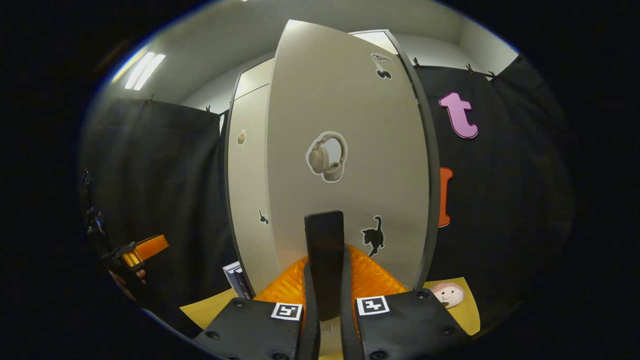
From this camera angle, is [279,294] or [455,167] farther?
[455,167]

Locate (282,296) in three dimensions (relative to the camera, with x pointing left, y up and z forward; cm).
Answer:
(2.2, -7.5, 7.3)

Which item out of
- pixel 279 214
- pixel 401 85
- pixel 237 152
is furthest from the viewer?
pixel 237 152

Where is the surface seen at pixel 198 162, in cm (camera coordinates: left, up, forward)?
(81.5, 13.6, 91.6)

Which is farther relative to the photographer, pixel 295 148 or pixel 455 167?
pixel 455 167

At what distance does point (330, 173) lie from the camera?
0.177 m

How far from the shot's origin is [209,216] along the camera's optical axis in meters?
0.911

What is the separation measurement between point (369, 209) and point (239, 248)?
460 mm

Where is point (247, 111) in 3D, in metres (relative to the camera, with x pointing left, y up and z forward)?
(0.209, 0.224, 0.419)

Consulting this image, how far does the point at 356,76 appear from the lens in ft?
0.647

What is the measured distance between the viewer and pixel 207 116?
3.215ft

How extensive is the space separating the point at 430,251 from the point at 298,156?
0.274m

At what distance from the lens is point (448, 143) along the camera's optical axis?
1.957 feet

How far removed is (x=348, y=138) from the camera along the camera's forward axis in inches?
7.36

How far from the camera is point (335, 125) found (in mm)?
183

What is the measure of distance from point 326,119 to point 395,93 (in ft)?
0.486

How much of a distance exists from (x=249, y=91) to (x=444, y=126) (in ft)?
2.691

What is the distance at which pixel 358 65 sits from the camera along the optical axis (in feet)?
0.657

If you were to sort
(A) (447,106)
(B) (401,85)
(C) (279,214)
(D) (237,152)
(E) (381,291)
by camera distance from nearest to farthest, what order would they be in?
1. (E) (381,291)
2. (C) (279,214)
3. (B) (401,85)
4. (D) (237,152)
5. (A) (447,106)

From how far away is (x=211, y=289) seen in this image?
784mm

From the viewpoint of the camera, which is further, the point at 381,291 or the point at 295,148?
the point at 295,148

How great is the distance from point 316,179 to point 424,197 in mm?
176

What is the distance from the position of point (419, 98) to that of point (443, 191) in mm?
592
